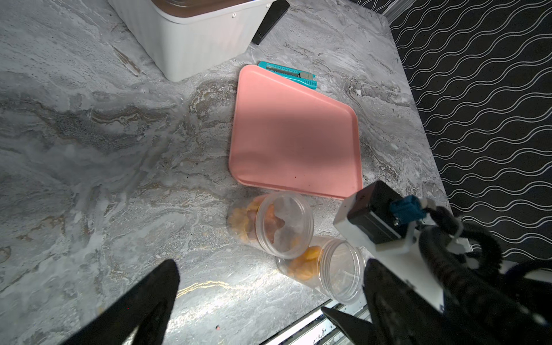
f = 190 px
Q1. Distance from the jaw tips to the teal cutter along the approach axis? Roughly is fine.
A1. 16 in

Q2. Distance from the jaw tips to the jar near (271,222) along the approach axis? Roughly is fine.
A2. 4 in

Q3. Distance from the jaw tips to the pink tray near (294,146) along the approach axis? Roughly is fine.
A3. 12 in

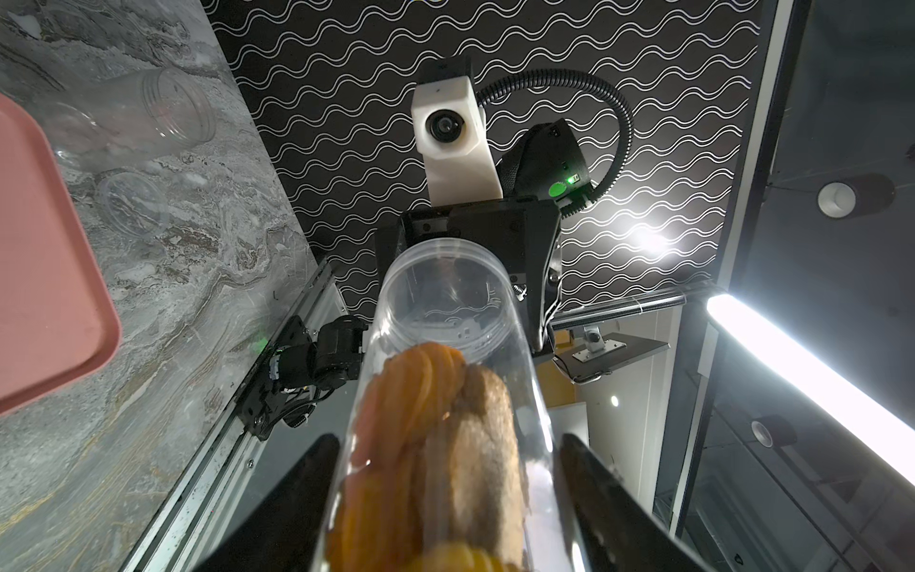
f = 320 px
Q4. Distance from the jaw tips to the pink tray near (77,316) along the approach axis? Roughly is fine.
A4. 7 in

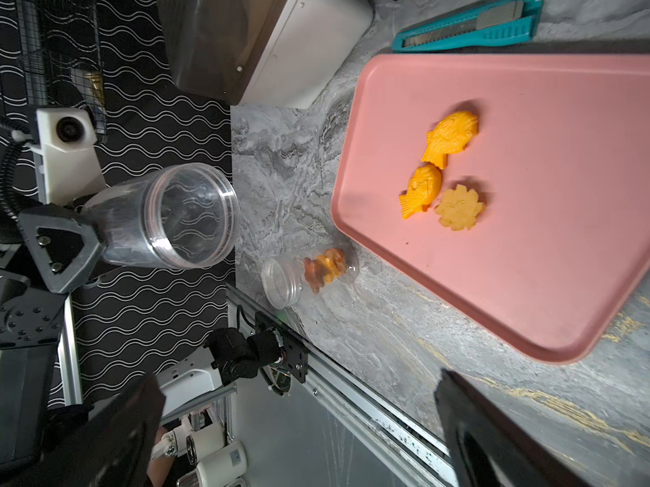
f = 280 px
Q5. Distance from the jaw tips to the pink tray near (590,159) along the approach axis? Roughly is fine.
A5. 6 in

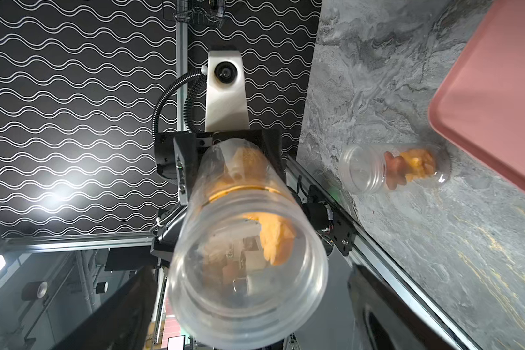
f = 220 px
Q6. Distance from the jaw tips to the pink tray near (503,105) along the approach axis? Roughly is fine.
A6. 7 in

